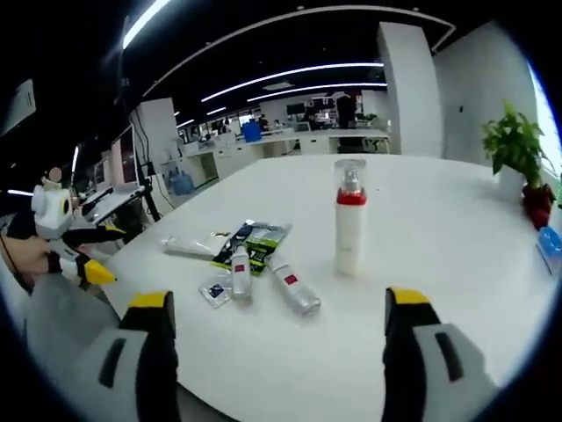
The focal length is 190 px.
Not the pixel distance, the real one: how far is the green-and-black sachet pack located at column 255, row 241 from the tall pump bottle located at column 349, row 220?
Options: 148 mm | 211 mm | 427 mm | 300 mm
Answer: 211 mm
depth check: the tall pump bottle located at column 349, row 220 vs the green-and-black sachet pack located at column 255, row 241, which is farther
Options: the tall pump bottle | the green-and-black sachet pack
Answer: the green-and-black sachet pack
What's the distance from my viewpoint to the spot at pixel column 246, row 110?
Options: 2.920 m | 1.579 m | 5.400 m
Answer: 5.400 m
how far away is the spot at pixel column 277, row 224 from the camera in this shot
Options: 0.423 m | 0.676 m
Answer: 0.423 m
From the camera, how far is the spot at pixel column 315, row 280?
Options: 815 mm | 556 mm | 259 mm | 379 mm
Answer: 259 mm
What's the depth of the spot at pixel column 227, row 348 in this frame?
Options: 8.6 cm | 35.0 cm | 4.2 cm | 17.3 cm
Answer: 17.3 cm
